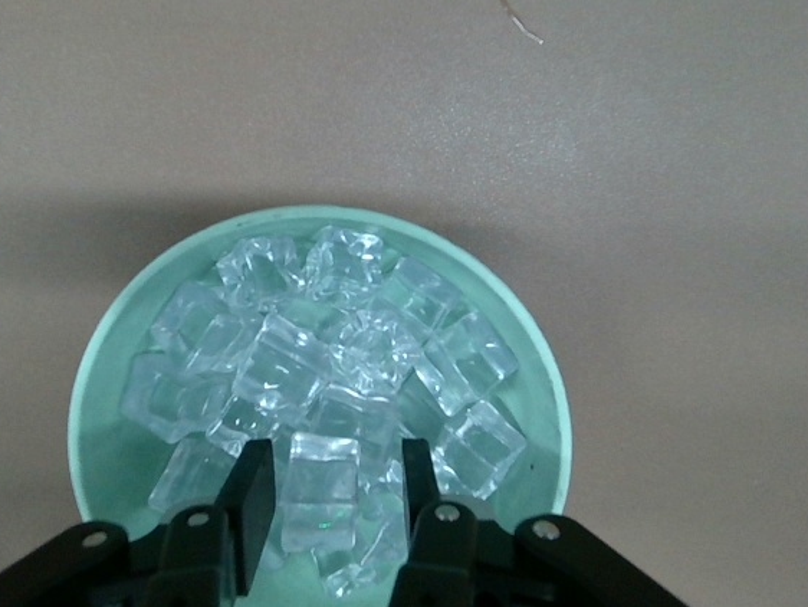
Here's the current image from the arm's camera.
The real-world length of the ice @ (319, 486) comes to approximately 33 mm.
A gripper closing on the ice @ (319, 486) needs an opening of about 22 mm.
